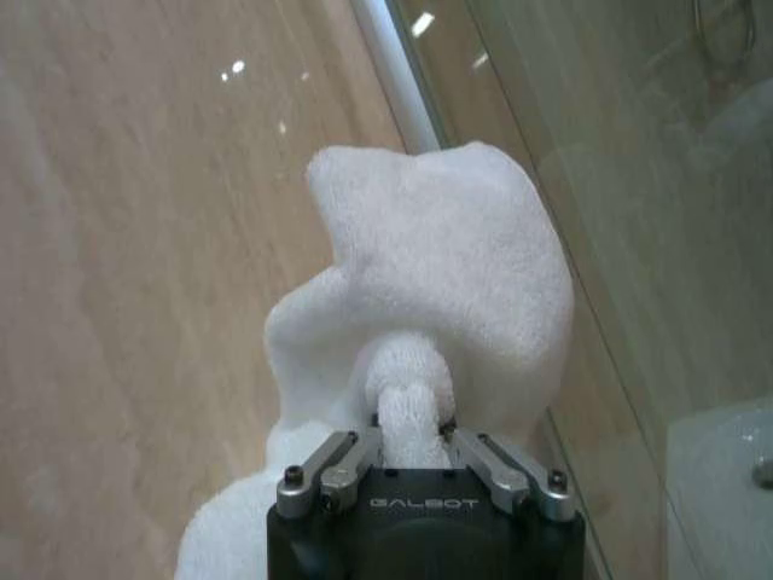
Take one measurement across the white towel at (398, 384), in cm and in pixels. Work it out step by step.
Real size: about 15.0 cm
Endpoints: (266, 339), (530, 429)
Apparent size = sqrt((530 - 266)^2 + (429 - 339)^2) = 279 px
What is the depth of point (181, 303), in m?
0.243
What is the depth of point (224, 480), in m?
0.230
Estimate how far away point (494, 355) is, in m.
0.198
